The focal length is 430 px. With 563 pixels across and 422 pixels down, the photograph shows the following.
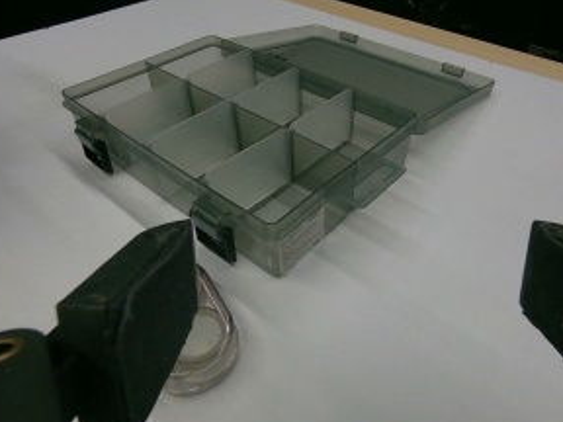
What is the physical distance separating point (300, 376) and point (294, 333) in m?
0.021

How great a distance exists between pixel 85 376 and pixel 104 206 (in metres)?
0.218

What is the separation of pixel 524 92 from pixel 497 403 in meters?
0.285

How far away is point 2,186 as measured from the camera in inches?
11.41

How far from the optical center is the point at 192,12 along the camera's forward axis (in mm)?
514

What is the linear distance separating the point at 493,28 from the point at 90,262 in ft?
5.704

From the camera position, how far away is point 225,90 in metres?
0.331

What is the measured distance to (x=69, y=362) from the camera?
2.59 inches

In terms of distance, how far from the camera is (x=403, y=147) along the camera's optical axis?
25.6 cm

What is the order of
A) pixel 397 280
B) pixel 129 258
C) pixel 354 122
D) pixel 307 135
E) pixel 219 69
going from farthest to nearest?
pixel 219 69
pixel 354 122
pixel 307 135
pixel 397 280
pixel 129 258

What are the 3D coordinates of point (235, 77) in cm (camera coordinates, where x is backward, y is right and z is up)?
(-33.2, -3.4, 10.3)

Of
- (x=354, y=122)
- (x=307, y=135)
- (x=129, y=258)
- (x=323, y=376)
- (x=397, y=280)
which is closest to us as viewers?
(x=129, y=258)

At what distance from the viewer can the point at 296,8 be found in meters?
0.517

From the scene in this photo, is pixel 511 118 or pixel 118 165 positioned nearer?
pixel 118 165

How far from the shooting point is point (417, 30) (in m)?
0.487

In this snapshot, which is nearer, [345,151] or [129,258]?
[129,258]

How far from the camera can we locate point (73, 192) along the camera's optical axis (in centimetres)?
28.2

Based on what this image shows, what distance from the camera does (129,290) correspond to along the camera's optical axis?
6.9cm

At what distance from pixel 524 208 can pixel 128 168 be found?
0.251 metres

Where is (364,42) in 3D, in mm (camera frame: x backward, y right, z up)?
(-416, 83, 168)

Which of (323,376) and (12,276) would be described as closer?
(323,376)

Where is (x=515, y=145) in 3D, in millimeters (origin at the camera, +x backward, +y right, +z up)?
(-293, 170, 48)

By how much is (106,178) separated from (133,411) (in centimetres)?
24.4
